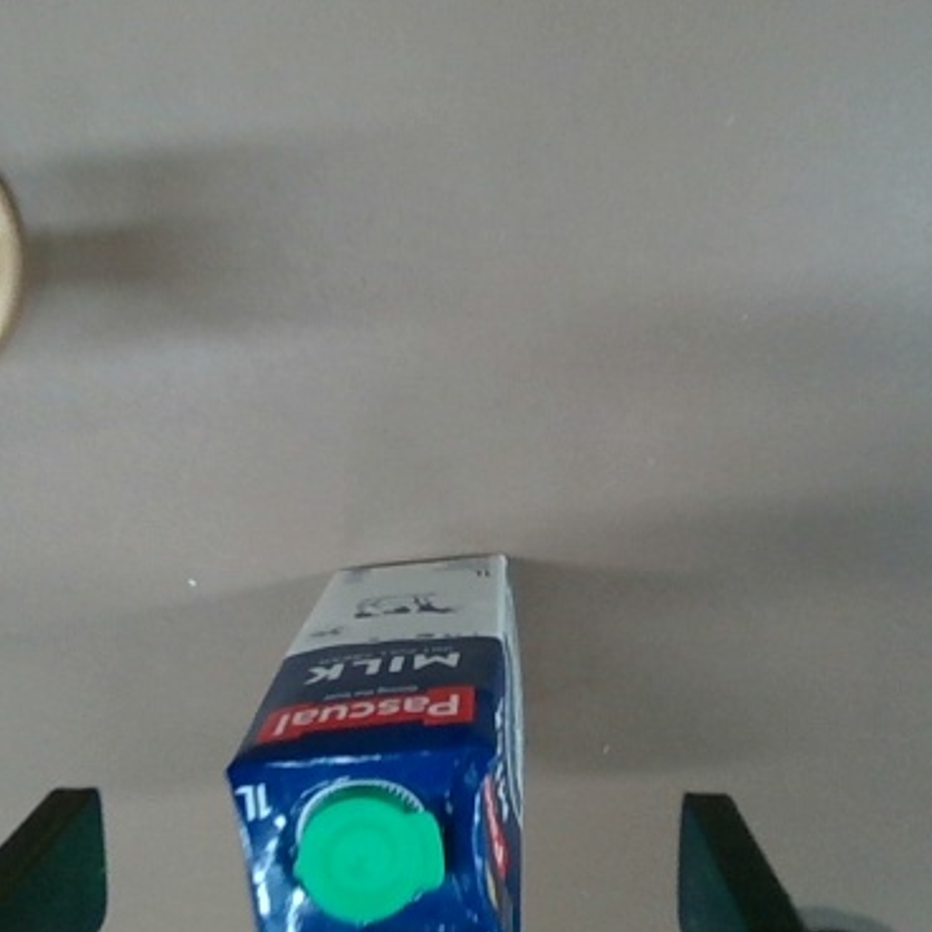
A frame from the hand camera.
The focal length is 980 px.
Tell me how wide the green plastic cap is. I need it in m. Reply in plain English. The green plastic cap is roughly 0.035 m across.
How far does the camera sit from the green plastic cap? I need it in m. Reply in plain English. The range from the camera to the green plastic cap is 0.234 m.
